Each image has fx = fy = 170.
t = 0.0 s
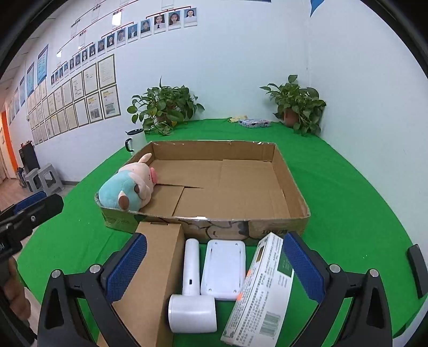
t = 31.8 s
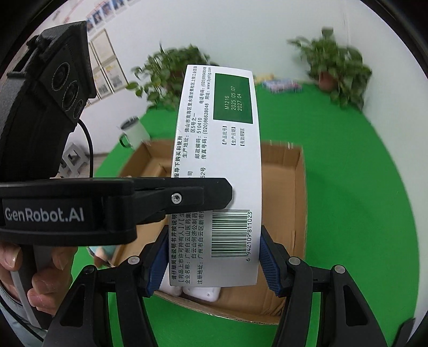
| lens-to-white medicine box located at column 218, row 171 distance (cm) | 11.2 |
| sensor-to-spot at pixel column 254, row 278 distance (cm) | 10.0 |
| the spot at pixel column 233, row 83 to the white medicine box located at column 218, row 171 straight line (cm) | 8.2 |
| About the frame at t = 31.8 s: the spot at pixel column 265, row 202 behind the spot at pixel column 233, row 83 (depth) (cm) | 24.0 |
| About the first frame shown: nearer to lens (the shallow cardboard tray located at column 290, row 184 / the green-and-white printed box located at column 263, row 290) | green-and-white printed box |
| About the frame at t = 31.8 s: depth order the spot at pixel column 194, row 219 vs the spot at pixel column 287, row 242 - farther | spot at pixel column 287, row 242 |
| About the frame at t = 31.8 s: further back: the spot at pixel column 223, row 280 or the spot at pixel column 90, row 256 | spot at pixel column 90, row 256 |
